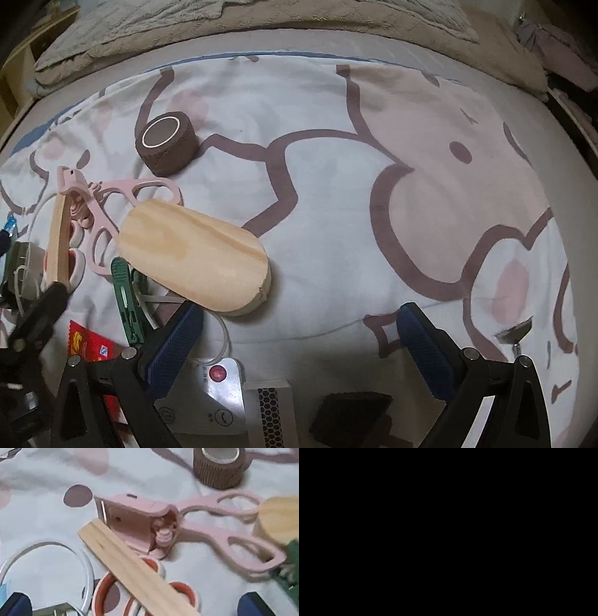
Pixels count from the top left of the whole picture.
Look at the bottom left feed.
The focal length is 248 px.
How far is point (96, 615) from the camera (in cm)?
13.7
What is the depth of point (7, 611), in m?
0.09
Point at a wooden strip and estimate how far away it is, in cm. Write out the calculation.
Position in the image: (140, 580)
Opposite edges: (127, 590), (149, 568)
Span in the image = sqrt((149 - 127)**2 + (590 - 568)**2) = 31 px
Real span ~ 1.7 cm
Distance = focal length * real span / span in the image = 248 * 1.7 / 31 = 13.6 cm
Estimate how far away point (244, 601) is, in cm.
10.0
